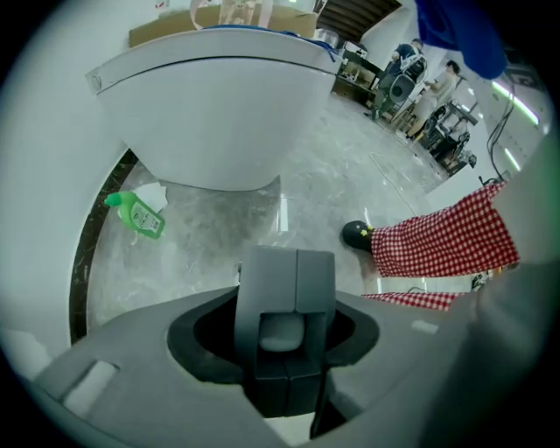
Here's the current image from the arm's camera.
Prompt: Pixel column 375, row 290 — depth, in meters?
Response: It's roughly 0.452 m from the lens.

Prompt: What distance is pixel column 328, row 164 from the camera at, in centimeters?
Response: Close to 69.6 cm.

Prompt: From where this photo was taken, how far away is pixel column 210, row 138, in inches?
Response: 11.2 in from the camera.

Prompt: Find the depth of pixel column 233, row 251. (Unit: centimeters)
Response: The camera is 42.9 cm from pixel column 233, row 251.

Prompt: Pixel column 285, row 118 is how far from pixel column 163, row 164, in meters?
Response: About 0.451 m apart.

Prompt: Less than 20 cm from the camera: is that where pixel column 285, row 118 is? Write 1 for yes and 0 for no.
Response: 0

